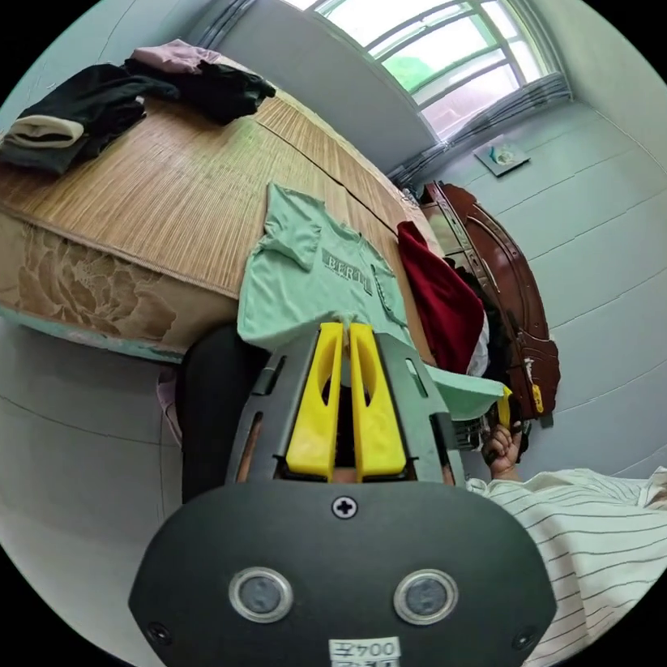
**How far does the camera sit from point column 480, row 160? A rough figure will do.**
195 centimeters

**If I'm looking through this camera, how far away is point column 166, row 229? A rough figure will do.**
33 centimeters

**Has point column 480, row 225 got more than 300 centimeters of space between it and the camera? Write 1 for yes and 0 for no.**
0

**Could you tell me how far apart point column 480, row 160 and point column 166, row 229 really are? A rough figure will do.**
329 centimeters

